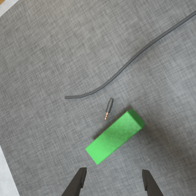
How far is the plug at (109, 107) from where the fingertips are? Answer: About 5.3 inches.
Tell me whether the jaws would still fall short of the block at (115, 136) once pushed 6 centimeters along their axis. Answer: Yes.
